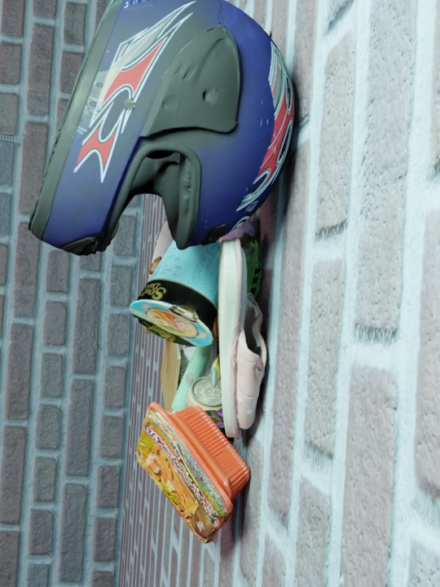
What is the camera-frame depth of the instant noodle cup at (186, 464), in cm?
96.1
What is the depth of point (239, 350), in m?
0.857
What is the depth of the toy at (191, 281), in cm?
108.8
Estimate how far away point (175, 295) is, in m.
0.892
